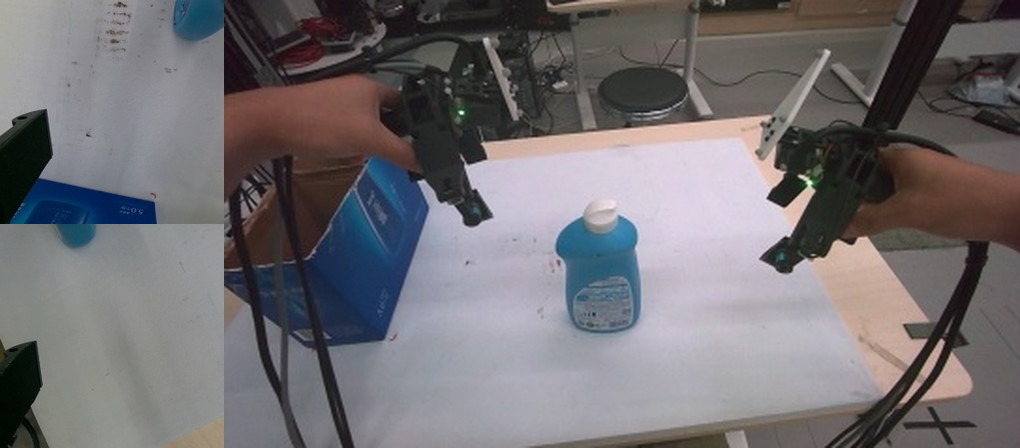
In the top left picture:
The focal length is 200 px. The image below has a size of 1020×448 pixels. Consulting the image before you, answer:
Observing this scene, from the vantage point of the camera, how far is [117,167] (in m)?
0.304

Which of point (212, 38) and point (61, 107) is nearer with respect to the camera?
point (212, 38)

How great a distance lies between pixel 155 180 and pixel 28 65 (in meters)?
0.246

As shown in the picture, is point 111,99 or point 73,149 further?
point 73,149

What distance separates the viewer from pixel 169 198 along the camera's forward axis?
303 mm

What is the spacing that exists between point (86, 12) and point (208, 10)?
0.170 m

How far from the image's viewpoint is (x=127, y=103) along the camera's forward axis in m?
0.282

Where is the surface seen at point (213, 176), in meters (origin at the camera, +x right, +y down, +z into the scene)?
(0.150, 0.096, 0.287)

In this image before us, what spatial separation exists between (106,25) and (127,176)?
214 mm

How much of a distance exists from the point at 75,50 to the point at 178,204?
0.895 ft

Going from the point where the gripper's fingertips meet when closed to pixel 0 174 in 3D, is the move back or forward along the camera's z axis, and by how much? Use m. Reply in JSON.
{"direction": "back", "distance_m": 0.046}

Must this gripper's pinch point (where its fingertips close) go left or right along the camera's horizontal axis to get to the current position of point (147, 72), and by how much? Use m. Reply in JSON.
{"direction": "right", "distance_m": 0.028}

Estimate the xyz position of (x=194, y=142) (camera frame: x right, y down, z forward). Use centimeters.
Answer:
(11.8, 4.3, 28.0)

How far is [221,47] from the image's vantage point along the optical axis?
25.0cm

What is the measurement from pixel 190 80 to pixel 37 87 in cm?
21.2

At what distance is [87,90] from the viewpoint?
0.285 m

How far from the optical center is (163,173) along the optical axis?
296mm

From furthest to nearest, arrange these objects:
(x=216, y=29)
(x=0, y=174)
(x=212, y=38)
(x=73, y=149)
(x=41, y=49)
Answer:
(x=73, y=149) > (x=41, y=49) > (x=212, y=38) > (x=216, y=29) > (x=0, y=174)

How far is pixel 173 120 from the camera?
0.278 m

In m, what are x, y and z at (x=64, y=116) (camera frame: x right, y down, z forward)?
(-0.068, 0.006, 0.298)

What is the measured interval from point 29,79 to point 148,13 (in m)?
0.185

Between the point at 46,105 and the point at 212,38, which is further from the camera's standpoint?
the point at 46,105

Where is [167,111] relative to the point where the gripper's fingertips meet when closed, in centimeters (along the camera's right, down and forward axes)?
(5.8, -0.8, 16.4)

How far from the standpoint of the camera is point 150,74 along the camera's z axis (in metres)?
0.269

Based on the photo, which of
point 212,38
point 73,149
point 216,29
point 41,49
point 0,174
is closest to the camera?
point 0,174

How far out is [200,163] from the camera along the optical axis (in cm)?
28.6

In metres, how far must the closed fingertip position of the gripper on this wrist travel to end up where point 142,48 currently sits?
0.178
